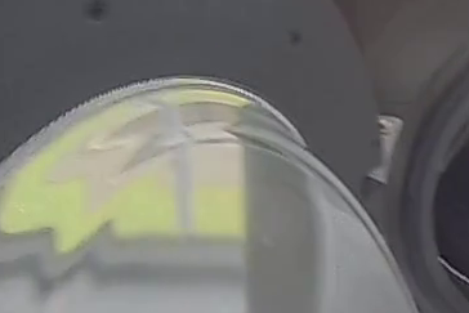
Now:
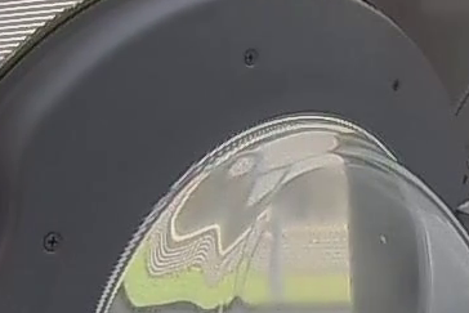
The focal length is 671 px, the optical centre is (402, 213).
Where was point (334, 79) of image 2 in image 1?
[214, 35]
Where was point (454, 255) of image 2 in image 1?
[354, 245]
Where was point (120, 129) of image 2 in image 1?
out of view
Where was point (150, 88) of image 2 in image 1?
out of view
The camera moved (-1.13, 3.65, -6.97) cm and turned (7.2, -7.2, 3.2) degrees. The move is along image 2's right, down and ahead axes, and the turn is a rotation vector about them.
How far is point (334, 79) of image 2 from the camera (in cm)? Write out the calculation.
In image 1: (214, 35)
Lens distortion: too large to triangulate
Depth by eye ~ 36.9 cm
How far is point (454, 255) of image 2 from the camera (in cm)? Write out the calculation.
In image 1: (354, 245)
Lens distortion: small
Without the rotation = (354, 245) rotated by (-7.2, 7.2, -3.2) degrees = (443, 331)
Parallax in y = 331 - 255 = 76 px
Pixels from centre = 331 - 213 = 118 px
Depth = (focal length * move down - pixels from centre * move ahead) / parallax = (671 * 3.65 - 118 * (-6.97)) / 76 = (2449.15 - (-822.46)) / 76 = 3271.61 / 76 = 43.0 cm
